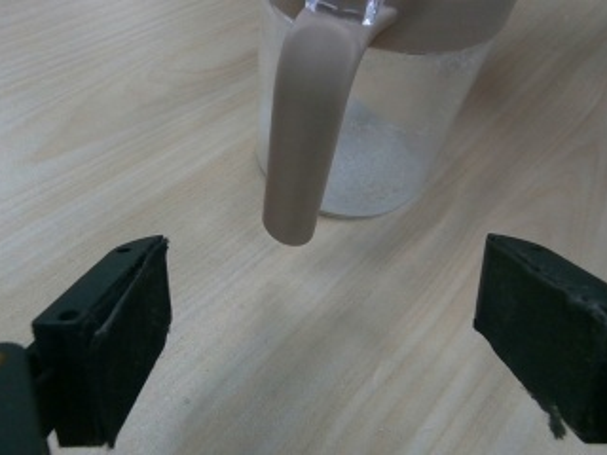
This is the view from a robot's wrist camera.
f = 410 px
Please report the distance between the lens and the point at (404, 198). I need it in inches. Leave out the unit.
6.9
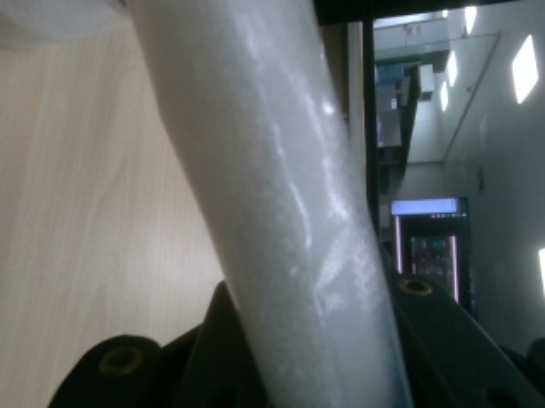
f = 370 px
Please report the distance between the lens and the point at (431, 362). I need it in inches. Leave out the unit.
2.3
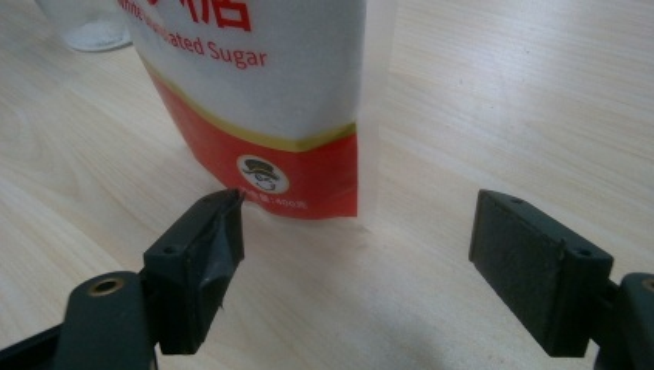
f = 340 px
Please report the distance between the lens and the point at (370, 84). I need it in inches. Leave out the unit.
9.0
